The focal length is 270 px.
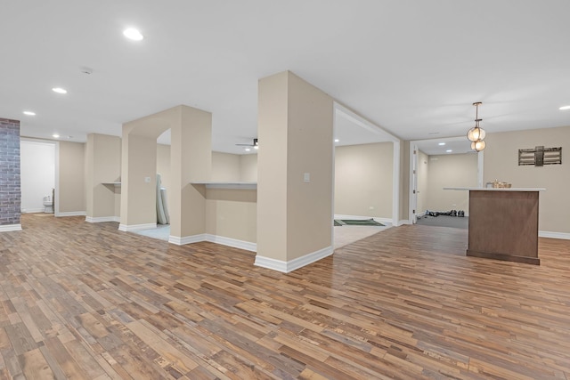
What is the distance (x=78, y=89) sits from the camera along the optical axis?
4051 millimetres

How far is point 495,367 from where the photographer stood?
1.59 m

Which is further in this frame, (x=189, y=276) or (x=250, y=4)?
(x=189, y=276)

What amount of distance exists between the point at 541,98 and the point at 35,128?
34.9 ft

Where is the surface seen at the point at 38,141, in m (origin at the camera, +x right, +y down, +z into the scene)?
(-7.44, -1.48, 8.13)

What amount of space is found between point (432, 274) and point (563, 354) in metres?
1.56

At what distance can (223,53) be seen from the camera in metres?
2.92

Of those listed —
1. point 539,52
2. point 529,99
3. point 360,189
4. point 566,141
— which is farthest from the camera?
point 360,189

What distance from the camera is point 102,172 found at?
7574 millimetres

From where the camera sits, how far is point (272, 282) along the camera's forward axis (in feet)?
9.68

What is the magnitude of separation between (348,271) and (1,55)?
467cm

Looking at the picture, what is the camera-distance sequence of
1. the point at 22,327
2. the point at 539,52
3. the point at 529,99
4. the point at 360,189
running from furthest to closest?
the point at 360,189 > the point at 529,99 > the point at 539,52 > the point at 22,327

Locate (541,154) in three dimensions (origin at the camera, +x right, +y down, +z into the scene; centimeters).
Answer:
(585, -81, 613)

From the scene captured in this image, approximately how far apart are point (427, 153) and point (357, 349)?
11104 mm

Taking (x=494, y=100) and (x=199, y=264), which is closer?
(x=199, y=264)

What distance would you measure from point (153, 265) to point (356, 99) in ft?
12.7

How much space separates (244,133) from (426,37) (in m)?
5.65

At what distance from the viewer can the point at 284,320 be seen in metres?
2.10

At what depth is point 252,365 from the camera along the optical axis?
62.1 inches

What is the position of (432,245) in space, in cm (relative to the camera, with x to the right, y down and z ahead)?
(273, 102, 499)

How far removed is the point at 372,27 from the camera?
94.3 inches

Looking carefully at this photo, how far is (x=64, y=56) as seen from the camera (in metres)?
3.02

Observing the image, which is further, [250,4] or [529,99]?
[529,99]
